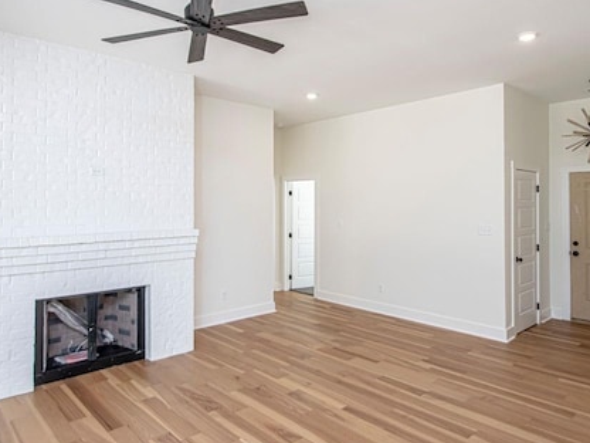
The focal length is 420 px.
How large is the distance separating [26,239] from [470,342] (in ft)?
15.3

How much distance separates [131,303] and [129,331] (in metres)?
0.30

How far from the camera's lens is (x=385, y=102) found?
228 inches

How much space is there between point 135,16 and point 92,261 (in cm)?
219

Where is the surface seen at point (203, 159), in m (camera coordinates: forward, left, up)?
(5.43, 1.20, 0.81)

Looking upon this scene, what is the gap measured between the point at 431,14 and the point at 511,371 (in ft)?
10.8

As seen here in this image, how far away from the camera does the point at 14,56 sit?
338 cm

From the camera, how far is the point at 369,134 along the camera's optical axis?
630 cm

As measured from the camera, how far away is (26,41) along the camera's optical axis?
343 centimetres

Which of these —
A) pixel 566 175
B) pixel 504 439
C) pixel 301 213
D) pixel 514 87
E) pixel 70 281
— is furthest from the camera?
pixel 301 213

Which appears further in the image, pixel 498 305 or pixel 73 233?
pixel 498 305

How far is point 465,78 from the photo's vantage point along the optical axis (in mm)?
4701

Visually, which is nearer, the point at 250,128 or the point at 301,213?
the point at 250,128

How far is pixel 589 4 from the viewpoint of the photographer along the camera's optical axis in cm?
296

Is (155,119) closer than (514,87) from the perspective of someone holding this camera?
Yes

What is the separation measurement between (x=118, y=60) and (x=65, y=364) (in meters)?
2.88

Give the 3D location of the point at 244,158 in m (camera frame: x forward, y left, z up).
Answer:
(5.86, 0.71, 0.89)

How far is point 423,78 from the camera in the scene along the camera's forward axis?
15.4 ft

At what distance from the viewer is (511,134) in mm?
5105

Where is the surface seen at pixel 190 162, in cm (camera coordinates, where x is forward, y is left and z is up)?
(458, 115, 65)

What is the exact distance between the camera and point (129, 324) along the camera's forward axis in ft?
14.3

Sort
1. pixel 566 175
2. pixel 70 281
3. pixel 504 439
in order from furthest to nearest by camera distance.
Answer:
pixel 566 175, pixel 70 281, pixel 504 439

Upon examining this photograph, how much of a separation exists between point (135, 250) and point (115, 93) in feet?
5.09
